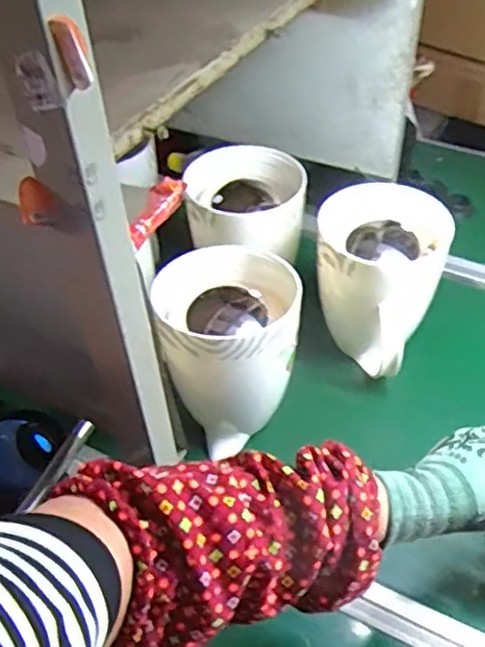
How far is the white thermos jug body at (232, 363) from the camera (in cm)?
63.7
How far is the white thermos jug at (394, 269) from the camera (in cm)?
71.3
